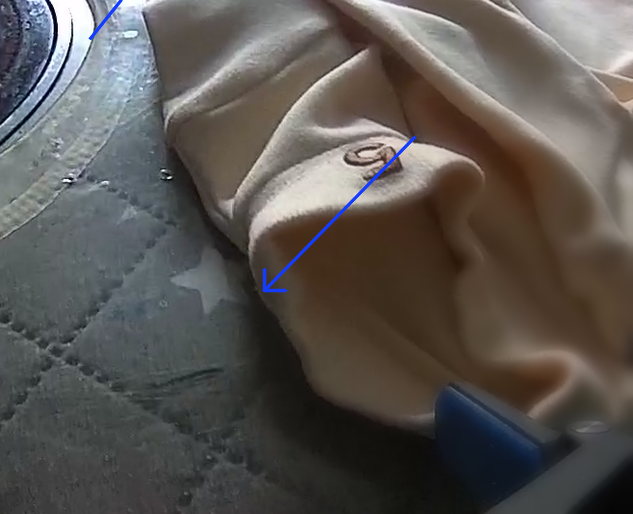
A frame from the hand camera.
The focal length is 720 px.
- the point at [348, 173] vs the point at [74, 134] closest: The point at [348, 173]
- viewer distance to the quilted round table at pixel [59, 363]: 18 centimeters
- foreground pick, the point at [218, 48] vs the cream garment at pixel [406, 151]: The cream garment at pixel [406, 151]
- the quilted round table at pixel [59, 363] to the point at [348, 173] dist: 9 centimeters
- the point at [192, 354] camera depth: 19 centimeters
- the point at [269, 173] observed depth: 21 centimeters
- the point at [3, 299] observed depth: 19 centimeters
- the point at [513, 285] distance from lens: 20 centimeters
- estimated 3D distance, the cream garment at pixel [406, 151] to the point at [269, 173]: 4 centimeters
